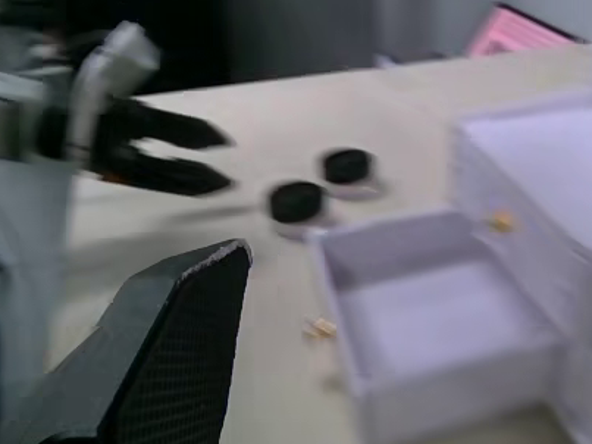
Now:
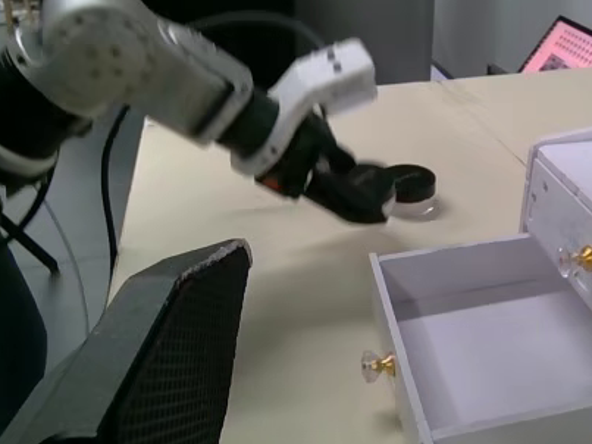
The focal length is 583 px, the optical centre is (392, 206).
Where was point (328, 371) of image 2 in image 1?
[273, 341]
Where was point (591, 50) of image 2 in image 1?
[529, 34]
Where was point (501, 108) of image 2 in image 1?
[440, 92]
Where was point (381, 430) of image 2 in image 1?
[323, 390]
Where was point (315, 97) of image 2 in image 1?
moved
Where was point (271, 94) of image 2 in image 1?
moved
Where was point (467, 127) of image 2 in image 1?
[407, 111]
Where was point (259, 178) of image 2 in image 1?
moved
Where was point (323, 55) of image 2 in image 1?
moved
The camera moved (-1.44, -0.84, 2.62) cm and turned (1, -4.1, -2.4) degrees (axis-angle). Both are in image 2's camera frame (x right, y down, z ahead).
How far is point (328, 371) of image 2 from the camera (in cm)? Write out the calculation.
In image 1: (273, 341)
Lens distortion: small
Corrected for the turn = (273, 341) rotated by (-1, 4.1, 2.4) degrees = (310, 346)
Parallax in y = 346 − 371 = -25 px
Pixels from centre = 346 − 206 = 140 px
Depth = (focal length × move down − pixels from centre × move ahead) ÷ parallax = (583 × (-0.84) − 140 × 2.62) ÷ (-25) = (-489.72 − 366.8) ÷ (-25) = -856.52 ÷ (-25) = 34.3 cm
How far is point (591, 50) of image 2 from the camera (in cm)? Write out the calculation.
In image 1: (529, 34)
Lens distortion: small
Corrected for the turn = (529, 34) rotated by (-1, 4.1, 2.4) degrees = (580, 49)
Parallax in x = 580 − 591 = -11 px
Pixels from centre = 580 − 392 = 188 px
Depth = (focal length × move right − pixels from centre × move ahead) ÷ parallax = (583 × (-1.44) − 188 × 2.62) ÷ (-11) = (-839.52 − 492.56) ÷ (-11) = -1332.08 ÷ (-11) = 121.1 cm
